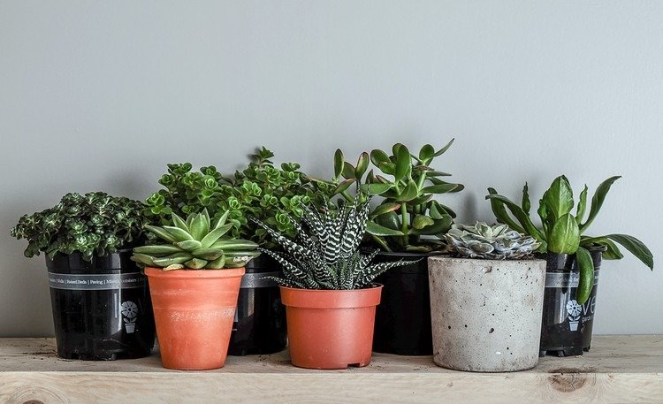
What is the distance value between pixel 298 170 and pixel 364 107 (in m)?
0.16

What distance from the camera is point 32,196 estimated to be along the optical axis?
4.51 ft

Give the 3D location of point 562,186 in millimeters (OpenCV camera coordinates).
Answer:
(370, -25, 1228)

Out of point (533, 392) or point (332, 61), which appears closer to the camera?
point (533, 392)

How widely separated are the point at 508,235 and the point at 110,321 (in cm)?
60

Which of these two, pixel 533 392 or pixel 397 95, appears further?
pixel 397 95

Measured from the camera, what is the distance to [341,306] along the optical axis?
1101 mm

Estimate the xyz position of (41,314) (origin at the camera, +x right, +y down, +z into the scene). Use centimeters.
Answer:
(-52, 20, 137)

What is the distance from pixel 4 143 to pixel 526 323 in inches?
37.3

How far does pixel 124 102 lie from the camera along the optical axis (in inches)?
54.2

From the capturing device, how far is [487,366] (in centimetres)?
108

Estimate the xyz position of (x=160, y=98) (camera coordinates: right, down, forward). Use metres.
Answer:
(-0.31, -0.19, 1.38)

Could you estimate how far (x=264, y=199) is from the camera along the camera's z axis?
119 centimetres

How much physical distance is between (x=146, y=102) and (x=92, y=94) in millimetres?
97

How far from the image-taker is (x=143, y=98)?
1378 millimetres

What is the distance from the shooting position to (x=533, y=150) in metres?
1.38

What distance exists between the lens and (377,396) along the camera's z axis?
105cm

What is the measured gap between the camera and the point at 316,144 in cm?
138

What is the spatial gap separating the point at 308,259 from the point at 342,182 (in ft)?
0.57

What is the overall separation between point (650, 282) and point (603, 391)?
411mm
